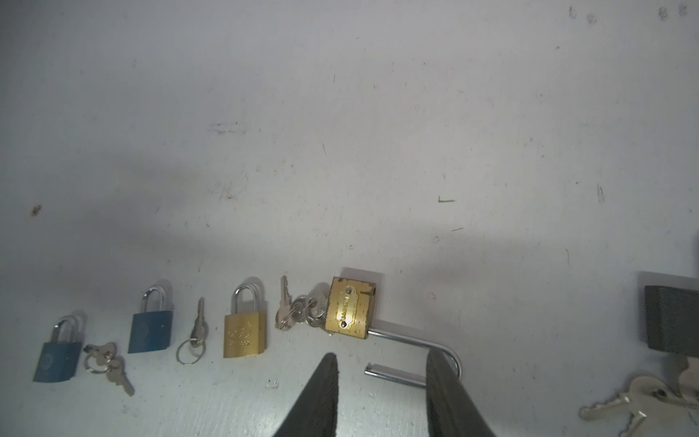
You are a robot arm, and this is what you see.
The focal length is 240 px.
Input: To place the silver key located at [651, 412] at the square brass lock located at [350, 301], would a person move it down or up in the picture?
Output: up
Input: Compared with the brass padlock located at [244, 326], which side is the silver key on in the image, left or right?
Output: right
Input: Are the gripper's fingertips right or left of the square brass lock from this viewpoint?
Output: right
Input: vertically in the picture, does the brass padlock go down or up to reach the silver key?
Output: down
